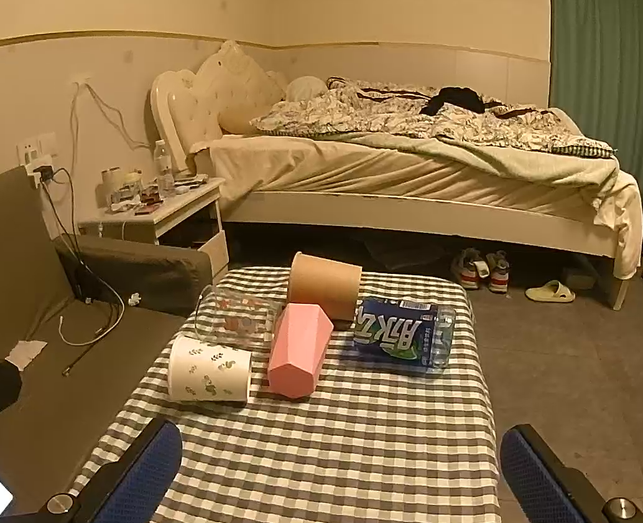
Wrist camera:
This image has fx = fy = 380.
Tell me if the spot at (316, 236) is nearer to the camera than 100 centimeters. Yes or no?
No
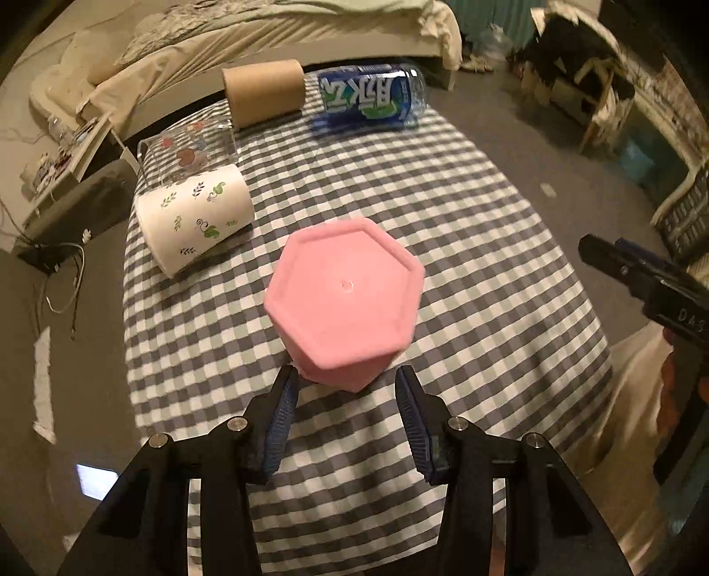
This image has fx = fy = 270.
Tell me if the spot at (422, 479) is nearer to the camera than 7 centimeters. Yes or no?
No
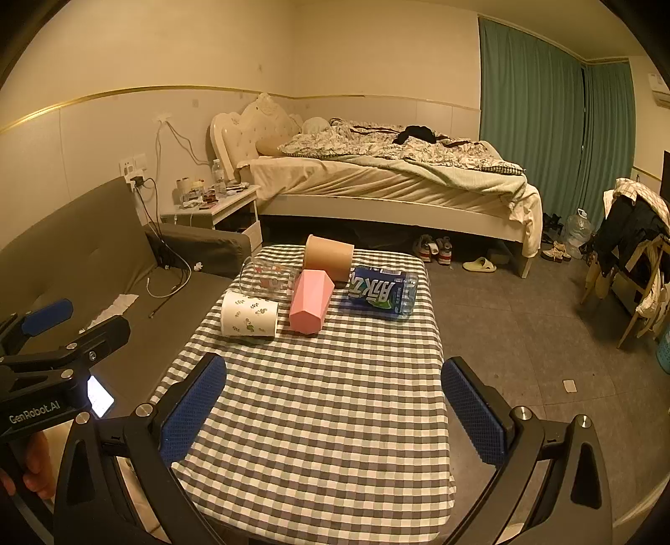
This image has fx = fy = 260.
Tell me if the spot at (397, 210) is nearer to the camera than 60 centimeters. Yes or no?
No
